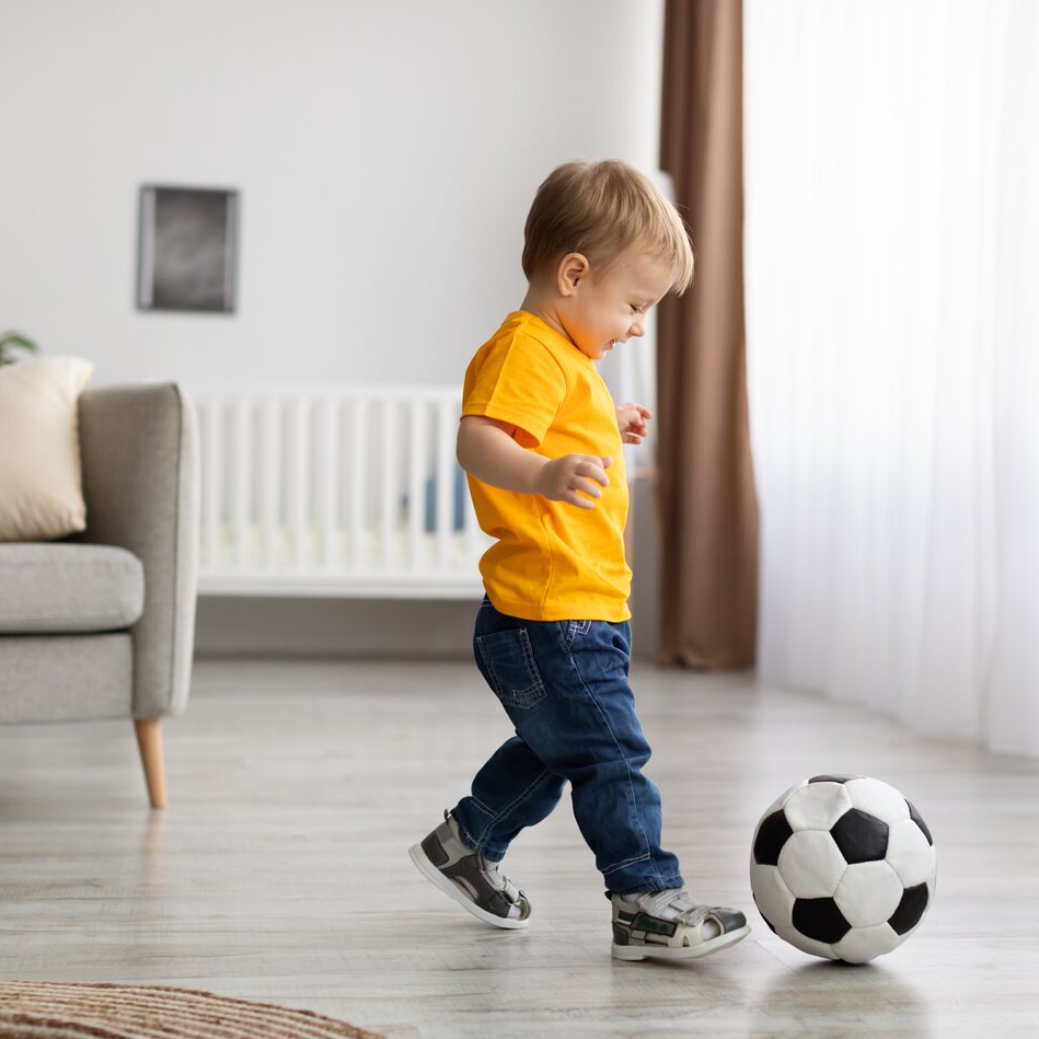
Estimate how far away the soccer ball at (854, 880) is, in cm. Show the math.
Edge pixels: (846, 776), (846, 963)
Physical size ≈ 16.9 cm
Size in the image = 963 − 776 = 187 px
Focal length ≈ 1480 px
Depth = focal length × physical size ÷ size in the image = 1480 × 16.9 ÷ 187 = 133.8 cm
